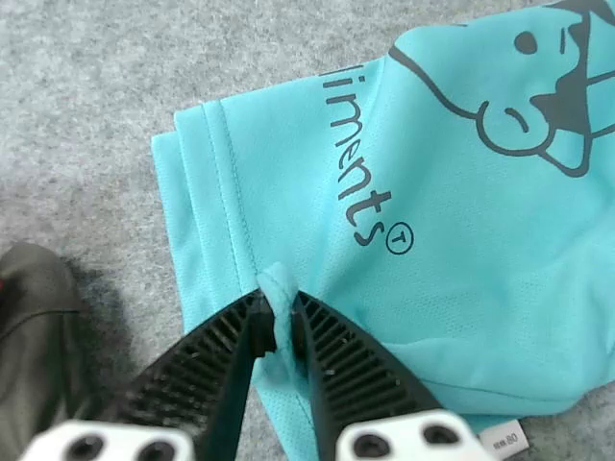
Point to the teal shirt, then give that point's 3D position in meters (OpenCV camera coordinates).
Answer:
[461,241], at (0.056, 0.005, 0.149)

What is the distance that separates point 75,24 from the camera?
18.6 cm

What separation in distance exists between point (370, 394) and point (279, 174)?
0.290 ft

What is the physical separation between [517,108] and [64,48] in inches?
7.05

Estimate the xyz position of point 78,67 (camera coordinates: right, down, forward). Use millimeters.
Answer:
(-90, -65, 181)

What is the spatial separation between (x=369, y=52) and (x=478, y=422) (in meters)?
0.144

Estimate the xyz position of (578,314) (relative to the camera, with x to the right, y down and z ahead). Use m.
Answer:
(0.089, 0.028, 0.140)

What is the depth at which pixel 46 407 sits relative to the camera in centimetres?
12.0

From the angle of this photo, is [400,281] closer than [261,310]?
No

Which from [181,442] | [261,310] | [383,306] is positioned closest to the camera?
[181,442]

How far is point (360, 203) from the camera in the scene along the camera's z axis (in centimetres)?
14.6

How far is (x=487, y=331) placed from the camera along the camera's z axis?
0.143 meters

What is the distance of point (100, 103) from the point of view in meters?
0.177

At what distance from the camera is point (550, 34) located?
0.155 m

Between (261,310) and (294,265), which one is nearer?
(261,310)

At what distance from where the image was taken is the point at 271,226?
0.153 m

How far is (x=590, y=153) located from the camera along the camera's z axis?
152 millimetres

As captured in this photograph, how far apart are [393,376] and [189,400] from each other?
1.63 inches
